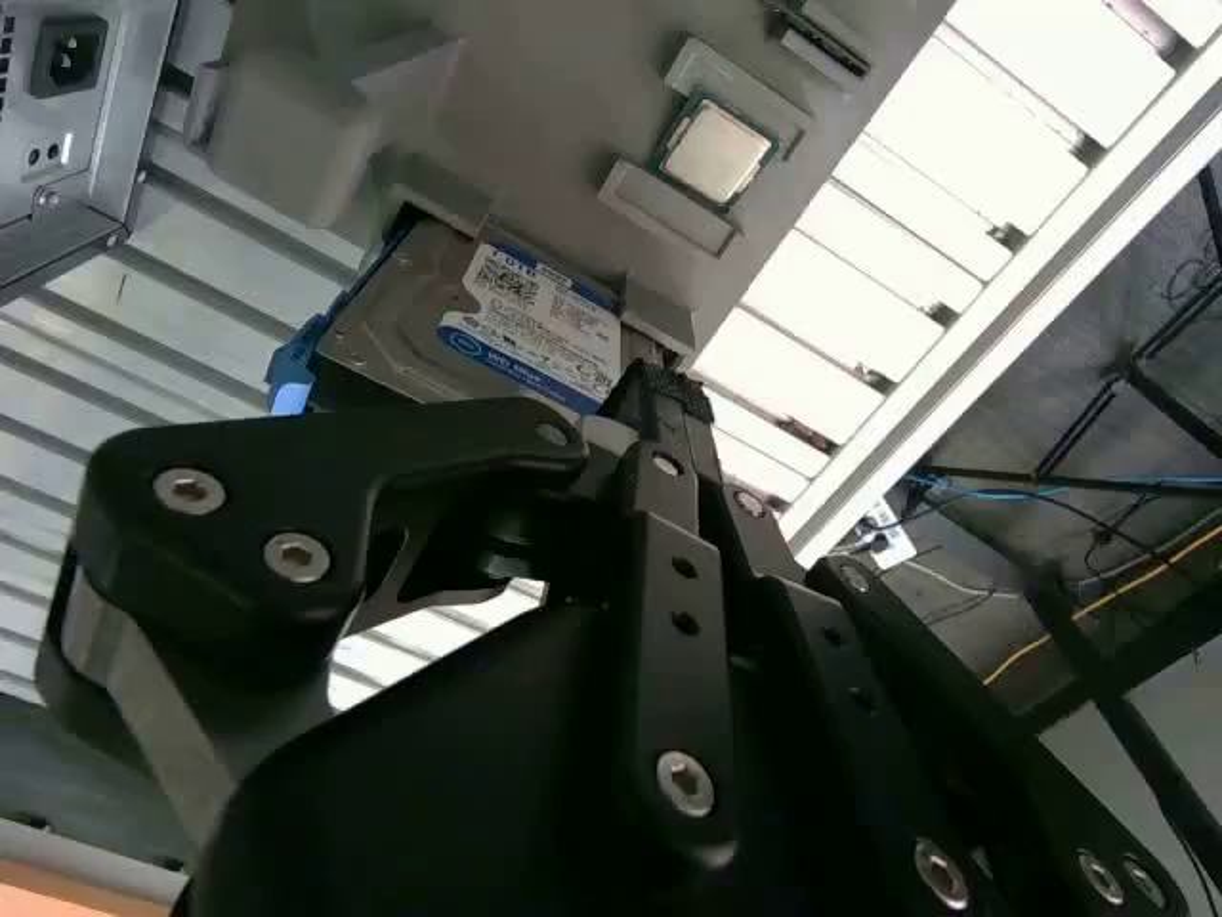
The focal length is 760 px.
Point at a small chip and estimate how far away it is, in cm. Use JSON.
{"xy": [715, 153], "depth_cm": 27.9}
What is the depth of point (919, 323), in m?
0.334
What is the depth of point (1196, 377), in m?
1.238
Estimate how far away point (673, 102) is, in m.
0.277
